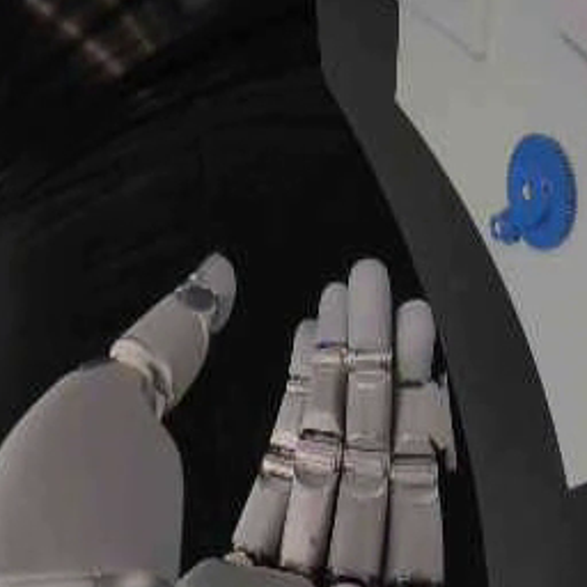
For this image, determine the depth of the spot at (19, 400). (Unit: mm)
Answer:
836 millimeters
From where this photo was taken, how far away is the spot at (253, 152), in mm?
Answer:
1050 millimeters
How far into the scene is the spot at (12, 209), counting from the camera, in mm?
Answer:
1194 millimeters
How far into the scene is the spot at (44, 264), counting from the camera, in mm?
Answer:
1049 millimeters
Need depth of the spot at (30, 108) from the camera. (Unit: mm)
Answer:
977 millimeters
